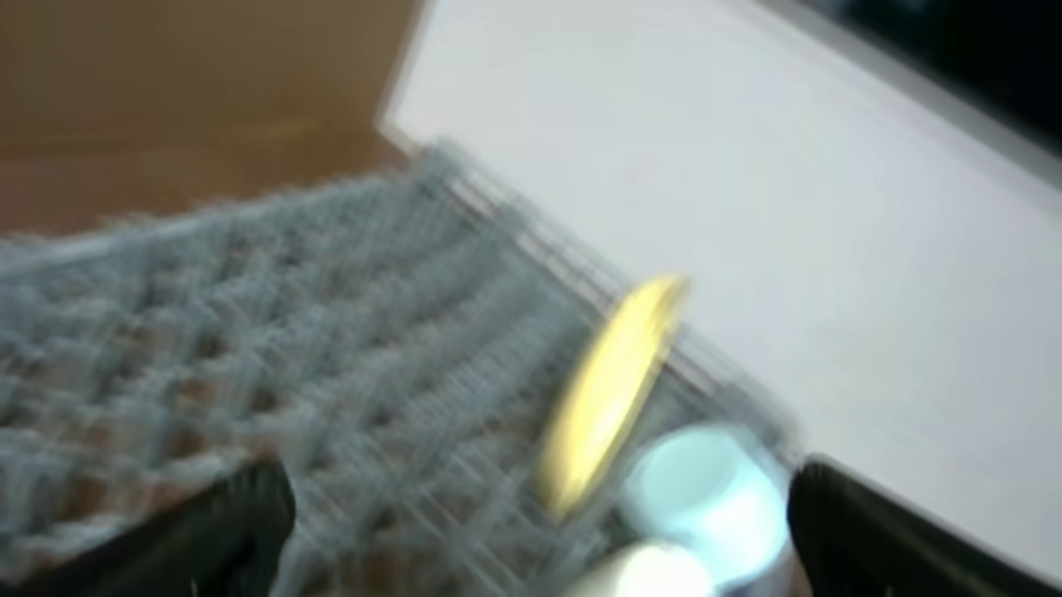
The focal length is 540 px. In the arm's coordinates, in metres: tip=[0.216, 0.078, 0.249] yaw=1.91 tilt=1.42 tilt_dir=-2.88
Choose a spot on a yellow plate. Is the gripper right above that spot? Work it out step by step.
Yellow plate: pixel (618, 370)
Spot straight below the gripper: below the picture
Error right in the picture ≈ 0.104 m
Error up in the picture ≈ 0.170 m
Picture right, in the arm's axes = (cos(yaw), sin(yaw)) = (cos(1.91), sin(1.91)) = (-0.333, 0.943)
Picture up, in the arm's axes = (-sin(yaw), cos(yaw)) = (-0.943, -0.333)
Move = error right × picture right + error up × picture up = 0.104 × (-0.333, 0.943) + 0.170 × (-0.943, -0.333) = (-0.195, 0.041) m
Target = tip + move = (0.216, 0.078) + (-0.195, 0.041) = (0.021, 0.119) m
Length of the move = √((-0.195)² + 0.041²) = 0.199 m
Lined up (within 0.02 m)? 0.199 ≥ 0.02, so no
